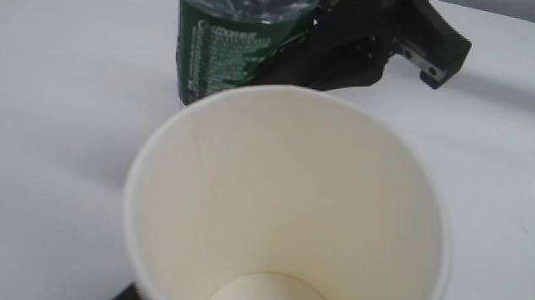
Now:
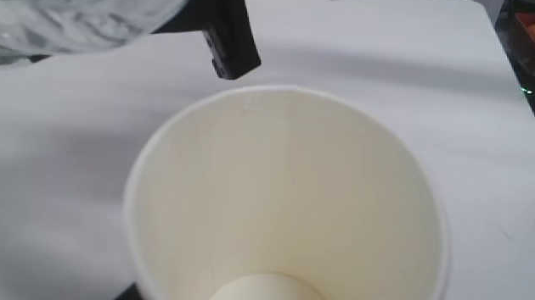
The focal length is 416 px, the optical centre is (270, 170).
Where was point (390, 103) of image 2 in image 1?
[435, 108]
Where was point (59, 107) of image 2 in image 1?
[149, 68]
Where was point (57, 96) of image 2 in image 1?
[147, 59]
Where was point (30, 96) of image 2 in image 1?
[125, 56]
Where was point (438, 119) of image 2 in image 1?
[477, 129]
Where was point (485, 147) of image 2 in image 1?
[515, 159]
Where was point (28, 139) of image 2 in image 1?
[123, 90]
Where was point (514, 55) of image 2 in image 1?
out of view
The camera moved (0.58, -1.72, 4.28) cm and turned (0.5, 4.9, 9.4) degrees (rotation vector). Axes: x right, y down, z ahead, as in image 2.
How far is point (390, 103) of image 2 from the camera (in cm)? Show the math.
Match in image 1: (435, 108)
Lens distortion: small
With the camera's turn undone = (435, 108) rotated by (-0.5, -4.9, -9.4) degrees = (384, 91)
Parallax in y = 91 − 103 = -12 px
Pixels from centre = 91 − 170 = -79 px
Depth = (focal length × move down − pixels from centre × move ahead) ÷ parallax = (416 × (-1.72) − (-79) × 4.28) ÷ (-12) = (-715.52 − (-338.12)) ÷ (-12) = -377.4 ÷ (-12) = 31.4 cm
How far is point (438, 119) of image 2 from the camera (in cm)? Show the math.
Match in image 1: (477, 129)
Lens distortion: small
With the camera's turn undone = (477, 129) rotated by (-0.5, -4.9, -9.4) degrees = (426, 105)
Parallax in y = 105 − 119 = -14 px
Pixels from centre = 105 − 170 = -65 px
Depth = (focal length × move down − pixels from centre × move ahead) ÷ parallax = (416 × (-1.72) − (-65) × 4.28) ÷ (-14) = (-715.52 − (-278.2)) ÷ (-14) = -437.32 ÷ (-14) = 31.2 cm
